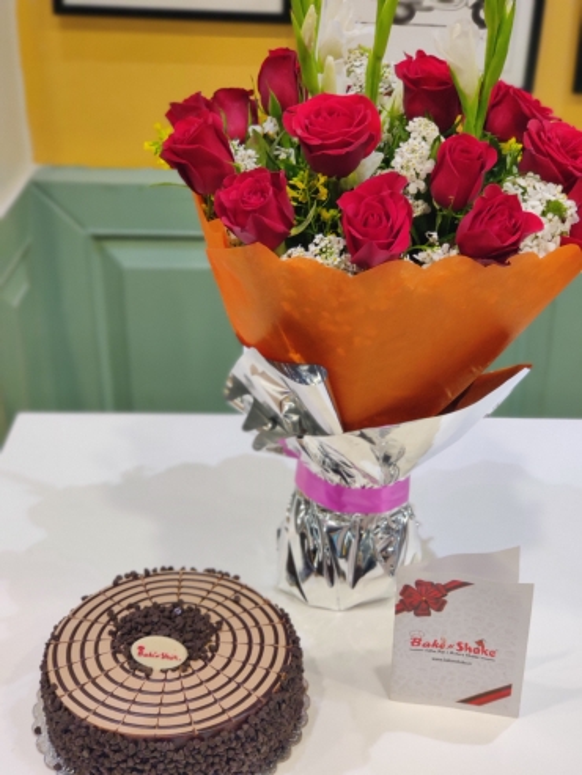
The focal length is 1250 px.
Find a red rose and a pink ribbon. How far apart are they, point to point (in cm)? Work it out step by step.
Red rose: pixel (335, 131), depth ≈ 89.0 cm
Pink ribbon: pixel (351, 494), depth ≈ 105.3 cm
Gap across the image ≈ 27.3 cm
Depth gap = 105.3 - 89.0 = 16.3 cm
Distance = √(gap across the image² + depth gap²) = √(27.3² + 16.3²) = 31.8 cm
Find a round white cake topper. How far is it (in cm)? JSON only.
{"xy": [159, 653], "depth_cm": 92.7}
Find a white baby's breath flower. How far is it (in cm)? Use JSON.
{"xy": [416, 159], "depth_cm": 93.8}
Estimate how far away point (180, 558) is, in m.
1.147
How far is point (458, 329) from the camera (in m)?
0.957
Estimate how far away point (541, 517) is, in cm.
121.6
